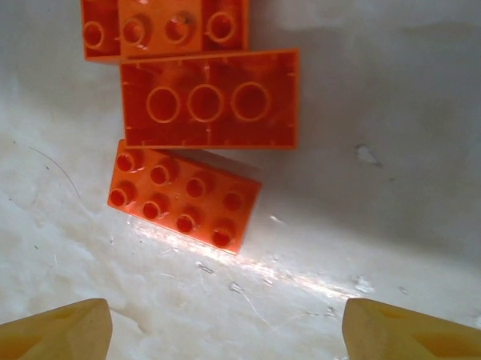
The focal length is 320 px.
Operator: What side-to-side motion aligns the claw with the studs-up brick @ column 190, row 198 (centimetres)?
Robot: 1.4 cm left.
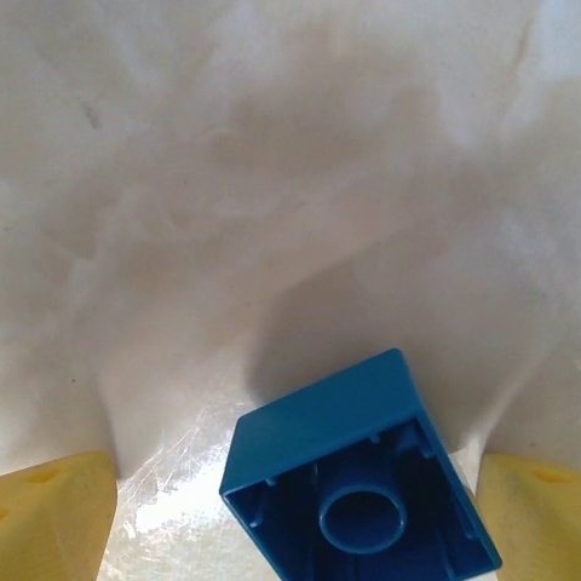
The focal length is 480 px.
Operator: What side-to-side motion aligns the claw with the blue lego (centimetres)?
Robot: 0.7 cm right.
